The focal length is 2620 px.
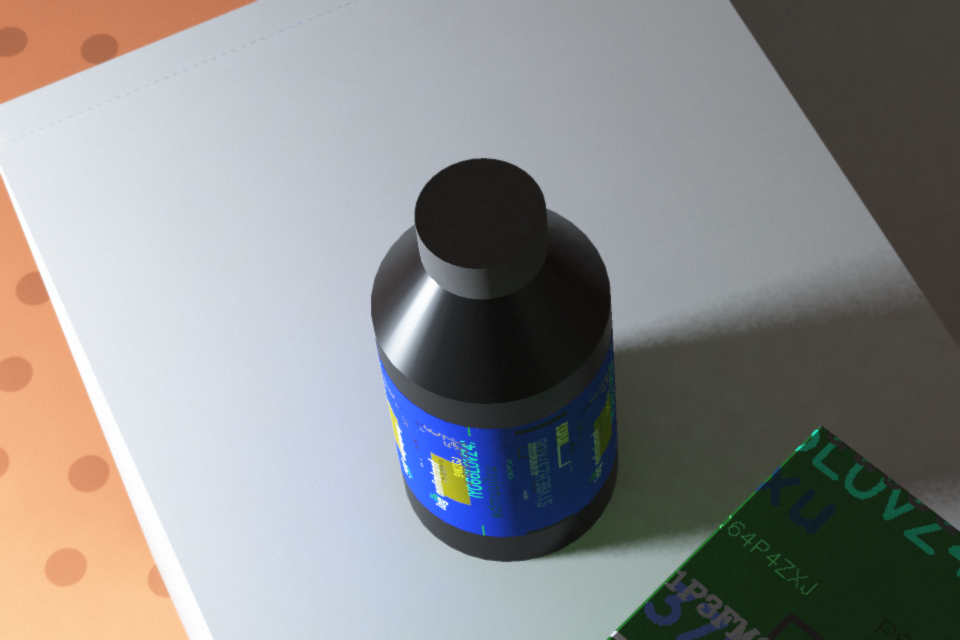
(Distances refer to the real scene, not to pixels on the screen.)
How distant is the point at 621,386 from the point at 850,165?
0.236 meters

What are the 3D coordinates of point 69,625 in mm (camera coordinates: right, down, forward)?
(-156, 116, 998)

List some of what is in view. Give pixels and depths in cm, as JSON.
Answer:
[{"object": "bottle", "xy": [498, 365], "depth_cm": 60.6}]

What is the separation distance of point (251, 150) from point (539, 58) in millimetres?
88

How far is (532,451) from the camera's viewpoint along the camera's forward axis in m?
0.633

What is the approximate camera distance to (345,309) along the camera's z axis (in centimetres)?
72.6

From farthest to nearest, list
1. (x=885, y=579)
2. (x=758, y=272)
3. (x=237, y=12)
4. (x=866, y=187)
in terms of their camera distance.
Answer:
1. (x=866, y=187)
2. (x=237, y=12)
3. (x=758, y=272)
4. (x=885, y=579)

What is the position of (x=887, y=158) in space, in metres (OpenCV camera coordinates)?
(0.141, -0.056, 0.905)

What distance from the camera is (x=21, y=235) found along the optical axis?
42.97 inches

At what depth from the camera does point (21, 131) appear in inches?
30.08

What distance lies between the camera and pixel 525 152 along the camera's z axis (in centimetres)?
74.9

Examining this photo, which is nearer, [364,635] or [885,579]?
[885,579]

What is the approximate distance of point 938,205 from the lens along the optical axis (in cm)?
92.2

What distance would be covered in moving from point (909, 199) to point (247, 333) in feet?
0.974

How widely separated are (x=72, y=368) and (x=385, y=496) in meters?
0.388

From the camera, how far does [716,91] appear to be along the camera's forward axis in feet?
2.480

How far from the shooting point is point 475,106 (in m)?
0.759

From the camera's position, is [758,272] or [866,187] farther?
[866,187]
